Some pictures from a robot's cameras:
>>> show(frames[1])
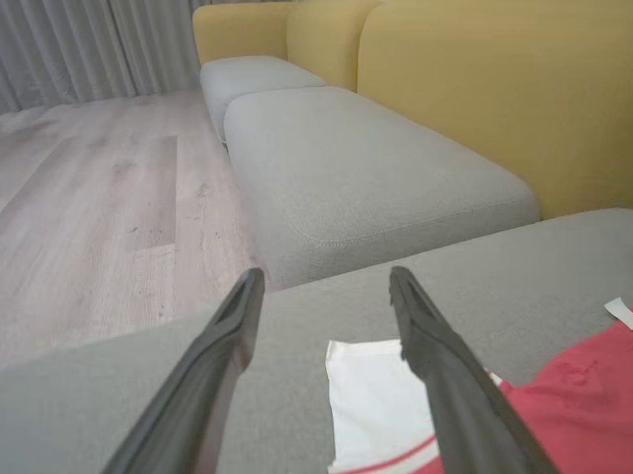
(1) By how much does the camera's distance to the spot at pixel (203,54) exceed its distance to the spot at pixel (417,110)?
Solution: The range offset of the spot at pixel (203,54) beyond the spot at pixel (417,110) is 4.1 feet.
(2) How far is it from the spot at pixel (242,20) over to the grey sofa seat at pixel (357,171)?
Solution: The spot at pixel (242,20) and the grey sofa seat at pixel (357,171) sit about 7.1 feet from each other.
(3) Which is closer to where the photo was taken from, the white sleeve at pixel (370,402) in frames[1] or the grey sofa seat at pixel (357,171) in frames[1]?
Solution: When the white sleeve at pixel (370,402) in frames[1] and the grey sofa seat at pixel (357,171) in frames[1] are compared by distance to the camera, the closer is the white sleeve.
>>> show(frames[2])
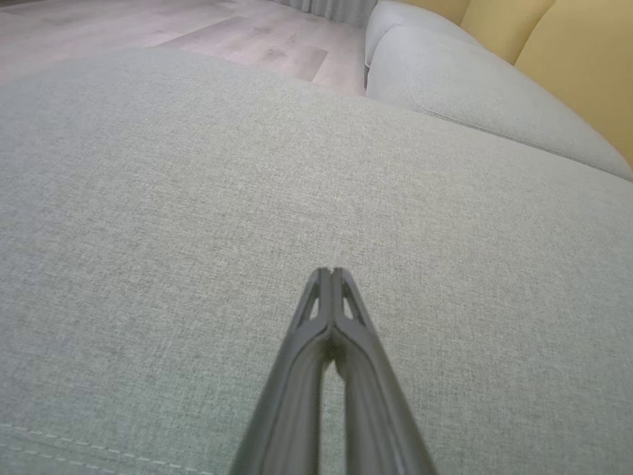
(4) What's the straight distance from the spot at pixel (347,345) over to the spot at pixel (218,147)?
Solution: The actual distance between the spot at pixel (347,345) and the spot at pixel (218,147) is close to 0.7 feet.
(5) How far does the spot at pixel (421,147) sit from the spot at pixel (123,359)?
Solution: The real-world distance between the spot at pixel (123,359) and the spot at pixel (421,147) is approximately 1.0 feet.
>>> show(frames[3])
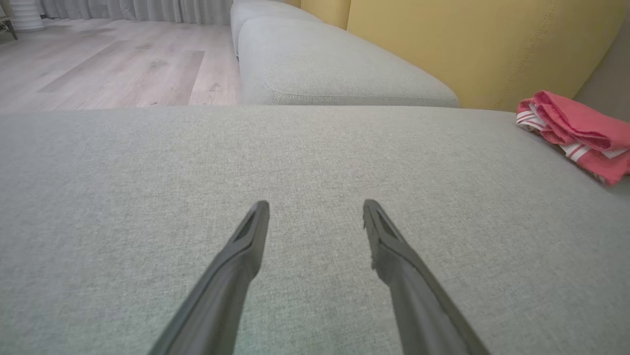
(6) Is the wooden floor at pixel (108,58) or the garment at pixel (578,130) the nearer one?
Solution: When the wooden floor at pixel (108,58) and the garment at pixel (578,130) are compared by distance to the camera, the closer is the garment.
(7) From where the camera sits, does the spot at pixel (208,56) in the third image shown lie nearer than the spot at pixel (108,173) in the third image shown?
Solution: No
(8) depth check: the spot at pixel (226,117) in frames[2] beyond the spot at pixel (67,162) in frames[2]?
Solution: Yes
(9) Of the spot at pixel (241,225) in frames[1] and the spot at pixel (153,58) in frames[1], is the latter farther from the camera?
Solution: Yes
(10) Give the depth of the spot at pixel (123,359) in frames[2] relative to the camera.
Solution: The distance between the lens and the spot at pixel (123,359) in frames[2] is 0.5 feet.
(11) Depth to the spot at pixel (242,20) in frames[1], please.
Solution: In camera coordinates, the spot at pixel (242,20) in frames[1] has a depth of 7.4 feet.
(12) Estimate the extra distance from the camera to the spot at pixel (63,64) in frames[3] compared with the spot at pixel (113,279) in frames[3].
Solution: The front-to-back separation from the spot at pixel (113,279) in frames[3] back to the spot at pixel (63,64) in frames[3] is 4.2 feet.
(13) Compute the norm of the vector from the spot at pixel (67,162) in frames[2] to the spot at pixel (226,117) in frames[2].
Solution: The estimated distance from the spot at pixel (226,117) in frames[2] to the spot at pixel (67,162) in frames[2] is 0.4 feet.
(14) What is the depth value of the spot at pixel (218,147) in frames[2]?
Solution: The distance between the lens and the spot at pixel (218,147) in frames[2] is 0.8 feet.
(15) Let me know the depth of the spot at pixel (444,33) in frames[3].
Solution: From where the picture was taken, the spot at pixel (444,33) in frames[3] is about 2.4 feet away.
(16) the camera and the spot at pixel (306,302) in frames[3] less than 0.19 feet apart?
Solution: No
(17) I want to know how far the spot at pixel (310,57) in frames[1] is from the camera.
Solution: The z-distance from the camera to the spot at pixel (310,57) in frames[1] is 6.3 feet.
